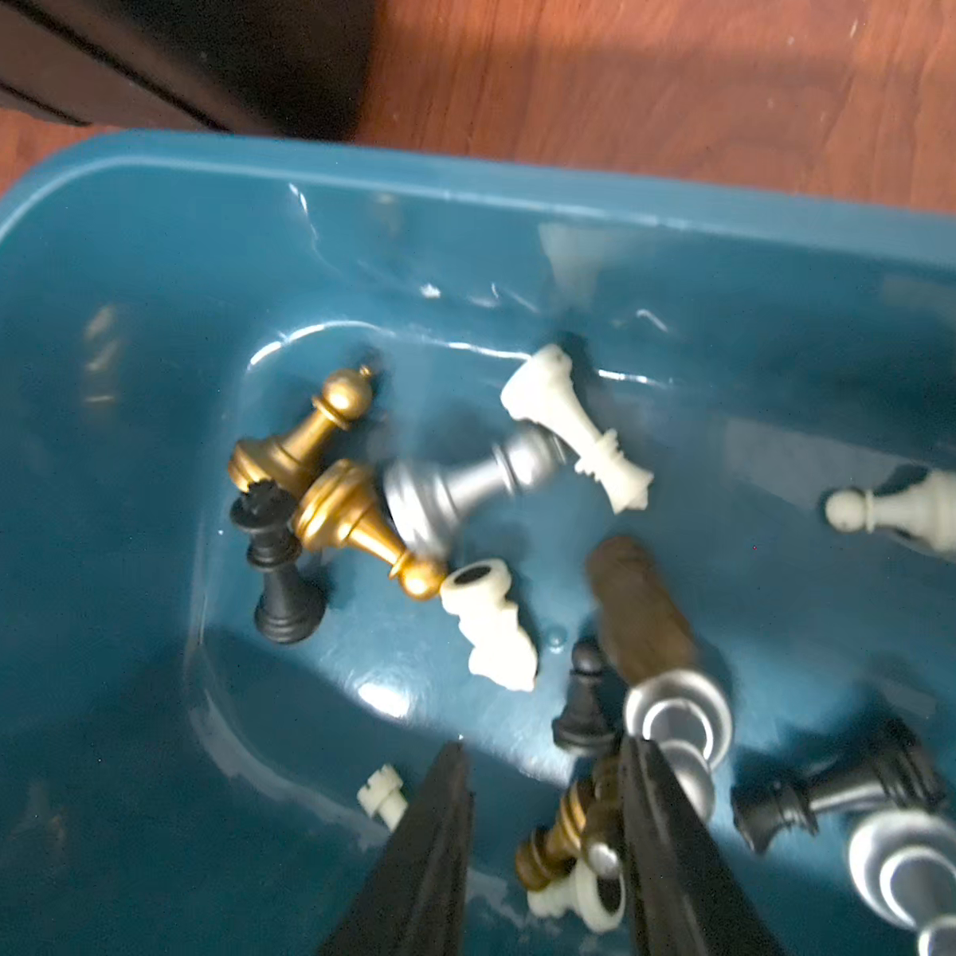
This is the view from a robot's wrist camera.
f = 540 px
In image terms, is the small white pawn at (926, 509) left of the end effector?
no
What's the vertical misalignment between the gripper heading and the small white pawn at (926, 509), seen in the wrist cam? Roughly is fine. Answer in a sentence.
Moving 0.03 meters up aligns it.
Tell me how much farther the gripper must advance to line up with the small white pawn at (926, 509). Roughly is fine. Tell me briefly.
Around 0.04 meters to go.
